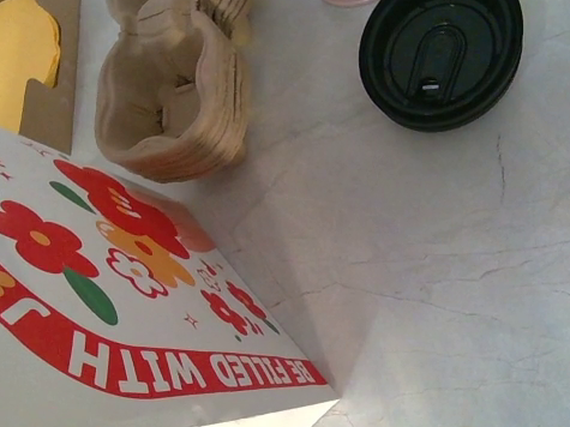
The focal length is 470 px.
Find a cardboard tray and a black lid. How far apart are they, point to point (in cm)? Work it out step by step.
Cardboard tray: at (48, 107), depth ~ 46.4 cm
Black lid: at (441, 47), depth ~ 28.6 cm
Difference across the image ~ 32.2 cm
Depth difference = 46.4 - 28.6 = 17.8 cm
Straight-line distance = sqrt(difference across the image**2 + depth difference**2) = sqrt(32.2**2 + 17.8**2) = 36.8 cm
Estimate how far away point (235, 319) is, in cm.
26.8
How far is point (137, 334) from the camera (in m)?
0.174
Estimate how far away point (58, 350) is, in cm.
13.7
